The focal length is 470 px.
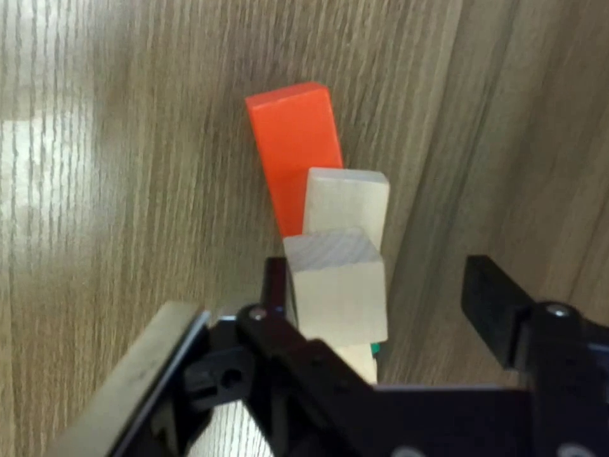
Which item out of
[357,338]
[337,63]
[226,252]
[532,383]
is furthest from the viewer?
[226,252]

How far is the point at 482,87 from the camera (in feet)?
0.711

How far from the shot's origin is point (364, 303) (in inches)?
6.19

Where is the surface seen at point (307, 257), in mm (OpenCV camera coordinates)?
(1, 10, 156)

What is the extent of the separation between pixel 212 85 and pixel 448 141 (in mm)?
113

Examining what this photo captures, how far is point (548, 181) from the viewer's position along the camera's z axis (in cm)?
24.1

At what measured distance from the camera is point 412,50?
0.206 metres

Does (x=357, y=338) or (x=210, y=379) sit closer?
(x=210, y=379)

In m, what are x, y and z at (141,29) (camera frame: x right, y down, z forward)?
(-0.064, -0.078, 0.184)

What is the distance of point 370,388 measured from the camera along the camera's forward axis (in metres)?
0.087

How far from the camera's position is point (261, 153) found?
18.0 centimetres

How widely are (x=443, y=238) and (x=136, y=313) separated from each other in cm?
15.9

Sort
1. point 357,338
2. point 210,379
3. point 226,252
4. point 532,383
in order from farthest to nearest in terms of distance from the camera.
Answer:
point 226,252
point 357,338
point 210,379
point 532,383

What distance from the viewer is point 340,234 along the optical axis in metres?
0.167

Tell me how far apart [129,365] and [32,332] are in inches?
6.14

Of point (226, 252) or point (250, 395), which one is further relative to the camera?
point (226, 252)

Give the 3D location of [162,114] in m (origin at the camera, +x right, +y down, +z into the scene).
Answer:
(-0.060, -0.048, 0.197)

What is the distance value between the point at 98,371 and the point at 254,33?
180 mm

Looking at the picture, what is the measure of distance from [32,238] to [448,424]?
0.192 meters

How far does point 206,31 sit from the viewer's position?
188mm

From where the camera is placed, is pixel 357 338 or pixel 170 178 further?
pixel 170 178

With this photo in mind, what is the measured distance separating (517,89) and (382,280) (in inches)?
5.07

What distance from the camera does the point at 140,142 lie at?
0.199m
